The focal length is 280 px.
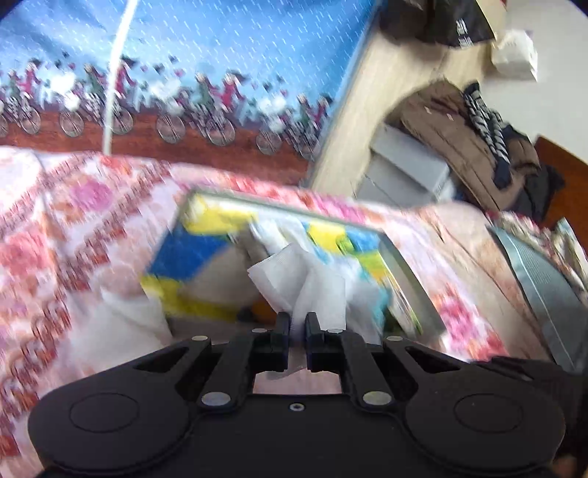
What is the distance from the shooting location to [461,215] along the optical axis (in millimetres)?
756

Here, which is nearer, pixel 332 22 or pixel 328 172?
pixel 332 22

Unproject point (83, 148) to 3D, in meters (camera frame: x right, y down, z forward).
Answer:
(-0.767, -0.377, 0.707)

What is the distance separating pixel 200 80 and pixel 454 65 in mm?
1140

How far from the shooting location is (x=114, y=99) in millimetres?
648

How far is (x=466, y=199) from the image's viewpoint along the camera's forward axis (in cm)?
81.6

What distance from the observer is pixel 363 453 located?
4.3cm

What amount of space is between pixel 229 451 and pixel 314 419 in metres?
0.021

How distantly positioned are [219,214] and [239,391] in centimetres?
38.9

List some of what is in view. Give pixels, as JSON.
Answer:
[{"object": "white tissue", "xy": [316, 283]}]

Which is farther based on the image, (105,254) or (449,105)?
(449,105)

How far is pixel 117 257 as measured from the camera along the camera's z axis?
0.276 m

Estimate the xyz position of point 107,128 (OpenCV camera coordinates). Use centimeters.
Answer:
(-65.4, -43.0, 70.9)

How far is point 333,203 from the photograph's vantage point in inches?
23.24

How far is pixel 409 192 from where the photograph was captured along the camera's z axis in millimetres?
953

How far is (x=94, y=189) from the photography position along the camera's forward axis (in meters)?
0.352

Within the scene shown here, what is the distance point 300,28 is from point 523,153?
0.905 m

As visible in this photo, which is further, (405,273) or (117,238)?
(405,273)
